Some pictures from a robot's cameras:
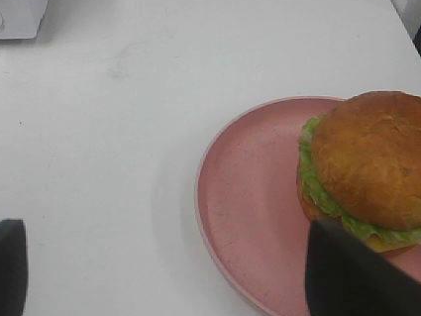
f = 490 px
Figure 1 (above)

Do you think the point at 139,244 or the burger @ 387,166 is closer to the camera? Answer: burger @ 387,166
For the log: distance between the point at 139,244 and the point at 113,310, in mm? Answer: 51
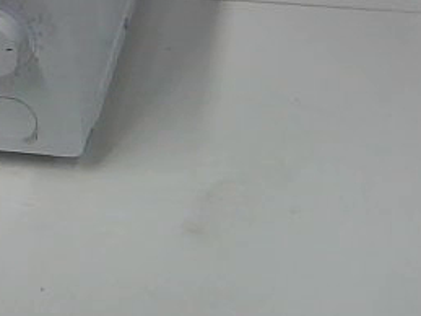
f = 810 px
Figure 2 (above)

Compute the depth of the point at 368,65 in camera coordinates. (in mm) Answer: 650
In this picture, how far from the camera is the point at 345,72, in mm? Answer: 644
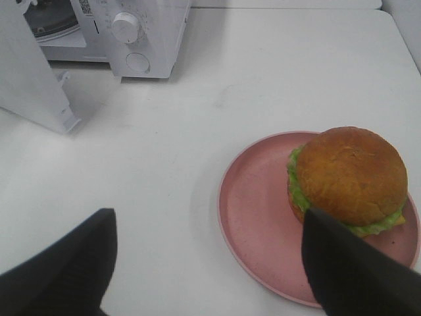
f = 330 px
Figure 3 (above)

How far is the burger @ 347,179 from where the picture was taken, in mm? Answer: 308
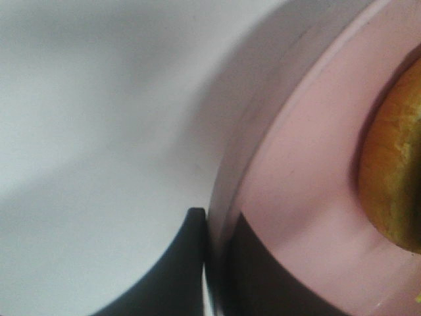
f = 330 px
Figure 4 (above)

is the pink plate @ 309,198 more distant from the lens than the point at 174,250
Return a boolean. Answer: True
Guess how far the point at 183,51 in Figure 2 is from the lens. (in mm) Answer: 661
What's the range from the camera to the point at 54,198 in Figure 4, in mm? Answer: 139
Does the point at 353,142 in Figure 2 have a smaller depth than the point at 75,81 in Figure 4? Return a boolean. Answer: False
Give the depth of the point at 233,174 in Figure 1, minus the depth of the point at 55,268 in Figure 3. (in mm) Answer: 341
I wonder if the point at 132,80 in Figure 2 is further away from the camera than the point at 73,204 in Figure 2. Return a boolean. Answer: True
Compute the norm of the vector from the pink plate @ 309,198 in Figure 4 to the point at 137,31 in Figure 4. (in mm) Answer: 92
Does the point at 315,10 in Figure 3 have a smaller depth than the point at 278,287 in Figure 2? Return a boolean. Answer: False
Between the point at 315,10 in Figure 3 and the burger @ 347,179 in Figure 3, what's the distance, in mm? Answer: 468
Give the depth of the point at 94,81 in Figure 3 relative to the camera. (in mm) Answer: 547
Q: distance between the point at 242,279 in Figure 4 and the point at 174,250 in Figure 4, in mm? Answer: 21
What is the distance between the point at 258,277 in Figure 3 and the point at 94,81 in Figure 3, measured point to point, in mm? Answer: 403
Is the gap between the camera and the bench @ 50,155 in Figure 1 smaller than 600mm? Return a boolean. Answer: True
